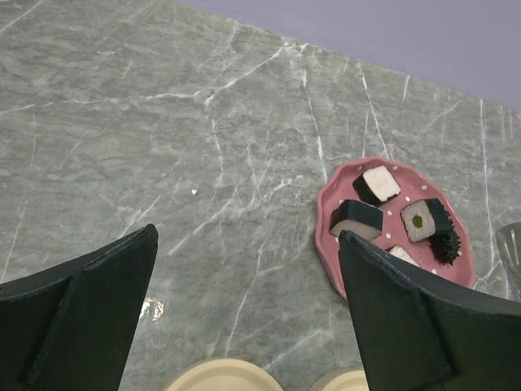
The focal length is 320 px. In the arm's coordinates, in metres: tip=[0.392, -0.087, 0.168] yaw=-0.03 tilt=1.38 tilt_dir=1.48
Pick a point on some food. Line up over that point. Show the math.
Food: pixel (355, 216)
Where the gripper would land: (199, 295)
Offset right in the picture ≈ 0.132 m
Offset up in the picture ≈ 0.072 m
Picture right, in the arm's axes = (cos(yaw), sin(yaw)) = (cos(-0.03), sin(-0.03)) = (1.000, -0.030)
Picture up, in the arm's axes = (-sin(yaw), cos(yaw)) = (0.030, 1.000)
Move = offset right * picture right + offset up * picture up = 0.132 * (1.000, -0.030) + 0.072 * (0.030, 1.000) = (0.134, 0.068) m
Goal = tip + move = (0.392, -0.087) + (0.134, 0.068) = (0.526, -0.019) m
Distance to move = sqrt(0.134^2 + 0.068^2) = 0.150 m
Already lined up (within 0.02 m)? 0.150 >= 0.02, so no
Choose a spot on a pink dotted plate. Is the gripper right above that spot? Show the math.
Pink dotted plate: pixel (417, 187)
Where the gripper would land: (199, 295)
Offset right in the picture ≈ 0.249 m
Offset up in the picture ≈ 0.142 m
Picture right, in the arm's axes = (cos(yaw), sin(yaw)) = (cos(-0.03), sin(-0.03)) = (1.000, -0.030)
Picture up, in the arm's axes = (-sin(yaw), cos(yaw)) = (0.030, 1.000)
Move = offset right * picture right + offset up * picture up = 0.249 * (1.000, -0.030) + 0.142 * (0.030, 1.000) = (0.253, 0.135) m
Goal = tip + move = (0.392, -0.087) + (0.253, 0.135) = (0.645, 0.048) m
Distance to move = sqrt(0.253^2 + 0.135^2) = 0.287 m
Lined up (within 0.02 m)? 0.287 >= 0.02, so no
